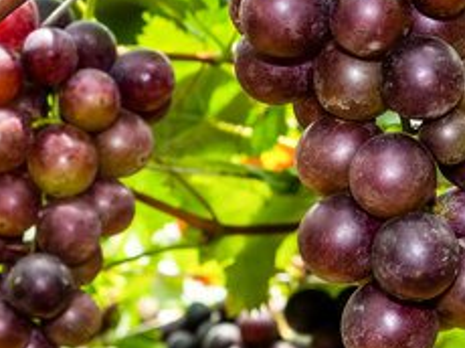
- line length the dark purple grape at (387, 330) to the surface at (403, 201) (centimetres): 3
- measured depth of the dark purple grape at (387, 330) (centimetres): 39
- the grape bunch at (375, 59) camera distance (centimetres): 42
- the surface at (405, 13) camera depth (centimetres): 41
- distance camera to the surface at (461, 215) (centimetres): 42
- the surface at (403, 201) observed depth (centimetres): 39
